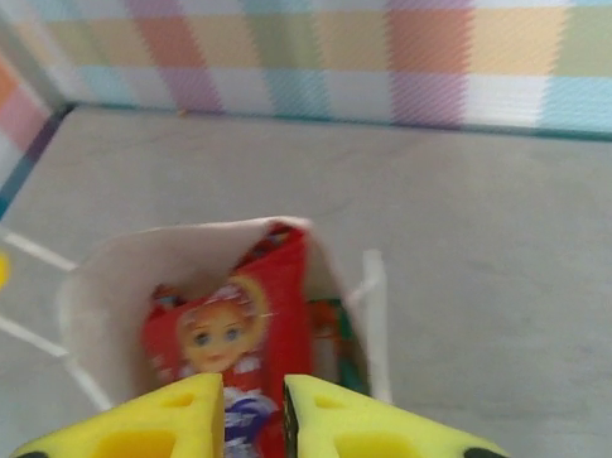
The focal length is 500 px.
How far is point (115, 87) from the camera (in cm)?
84.2
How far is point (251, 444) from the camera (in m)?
0.267
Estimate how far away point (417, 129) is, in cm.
66.4
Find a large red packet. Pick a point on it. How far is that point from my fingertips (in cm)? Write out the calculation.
Where the fingertips would meet: at (253, 399), depth: about 9.3 cm
Large red packet: at (246, 333), depth: about 30.1 cm
Ahead = object depth - fingertip depth = 30.1 - 9.3 = 20.8 cm
Right of the fingertips: about -0.1 cm
Down from the fingertips: about 3.9 cm
Straight-line distance = sqrt(ahead^2 + right^2 + down^2) = sqrt(20.8^2 + (-0.1)^2 + 3.9^2) = 21.2 cm
